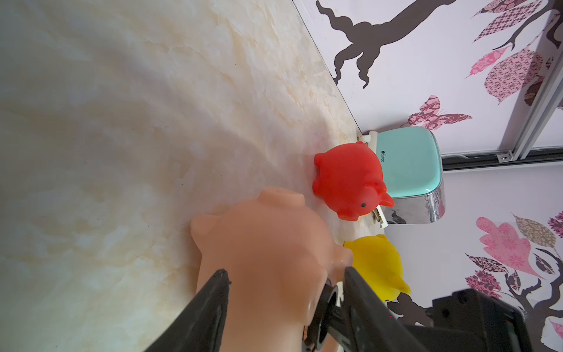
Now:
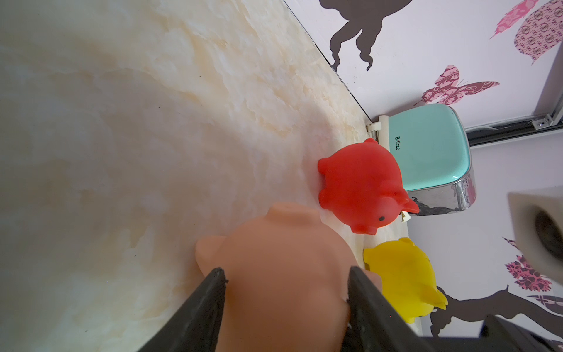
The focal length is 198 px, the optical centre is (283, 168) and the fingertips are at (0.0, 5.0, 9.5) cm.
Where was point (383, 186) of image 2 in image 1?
[367, 178]
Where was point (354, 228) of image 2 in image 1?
[339, 213]
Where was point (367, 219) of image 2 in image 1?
[351, 205]
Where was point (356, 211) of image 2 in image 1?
[342, 198]
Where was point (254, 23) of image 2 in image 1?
[278, 31]
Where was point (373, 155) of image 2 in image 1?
[360, 153]
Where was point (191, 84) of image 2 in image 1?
[229, 69]
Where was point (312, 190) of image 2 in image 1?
[308, 178]
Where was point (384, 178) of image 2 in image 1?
[368, 171]
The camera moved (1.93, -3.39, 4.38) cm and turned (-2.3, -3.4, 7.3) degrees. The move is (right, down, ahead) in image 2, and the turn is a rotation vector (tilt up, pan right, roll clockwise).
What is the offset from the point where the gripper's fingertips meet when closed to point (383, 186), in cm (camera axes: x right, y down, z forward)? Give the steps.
In image 1: (367, 178)
Lens distortion: small
Corrected for the turn = (367, 178) rotated by (2.3, 3.4, -7.3) degrees = (381, 158)
Parallax in y = 158 - 186 = -28 px
Pixels from centre = 158 - 168 = -10 px
Depth = (focal length * move down - pixels from centre * move ahead) / parallax = (198 * (-3.39) - (-10) * 4.38) / (-28) = (-671.22 - (-43.8)) / (-28) = -627.42 / (-28) = 22.4 cm
Right of the camera ~ 11.3 cm
Down from the camera ~ 1.8 cm
Offset = (right, down, depth) - fingertips = (11.3, 1.8, 22.4) - (0.0, 5.0, 9.5) = (11.3, -3.2, 12.9) cm
Is that point where the fingertips would close? no
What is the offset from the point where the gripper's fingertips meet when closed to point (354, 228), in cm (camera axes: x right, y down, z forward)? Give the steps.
In image 1: (339, 213)
Lens distortion: small
Corrected for the turn = (339, 213) rotated by (2.3, 3.4, -7.3) degrees = (356, 197)
Parallax in y = 197 - 228 = -31 px
Pixels from centre = 197 - 168 = 29 px
Depth = (focal length * move down - pixels from centre * move ahead) / parallax = (198 * (-3.39) - 29 * 4.38) / (-31) = (-671.22 - 127.02) / (-31) = -798.24 / (-31) = 25.7 cm
Right of the camera ~ 9.2 cm
Down from the camera ~ 7.3 cm
Offset = (right, down, depth) - fingertips = (9.2, 7.3, 25.7) - (0.0, 5.0, 9.5) = (9.2, 2.3, 16.2) cm
Is that point where the fingertips would close? no
